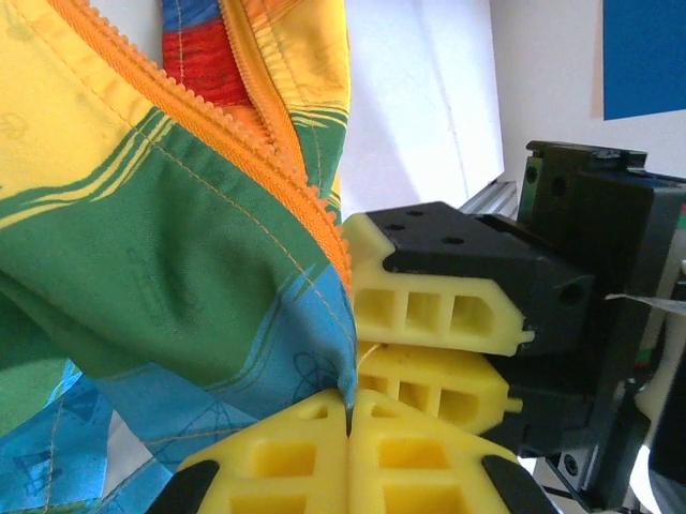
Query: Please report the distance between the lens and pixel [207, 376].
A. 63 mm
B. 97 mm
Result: B. 97 mm
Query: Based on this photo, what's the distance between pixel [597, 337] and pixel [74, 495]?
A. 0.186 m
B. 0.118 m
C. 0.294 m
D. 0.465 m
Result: A. 0.186 m
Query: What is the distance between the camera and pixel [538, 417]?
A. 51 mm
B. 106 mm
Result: B. 106 mm
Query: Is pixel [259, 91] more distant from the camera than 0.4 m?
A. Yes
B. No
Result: B. No
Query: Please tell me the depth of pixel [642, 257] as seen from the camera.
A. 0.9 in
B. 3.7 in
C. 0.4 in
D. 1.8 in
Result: B. 3.7 in
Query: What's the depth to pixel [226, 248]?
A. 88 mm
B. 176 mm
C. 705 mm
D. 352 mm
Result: A. 88 mm
